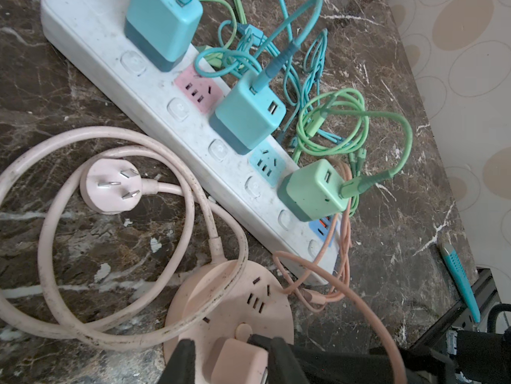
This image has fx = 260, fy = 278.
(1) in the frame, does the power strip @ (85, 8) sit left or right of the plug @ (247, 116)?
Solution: Left.
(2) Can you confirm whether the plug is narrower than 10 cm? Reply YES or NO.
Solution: YES.
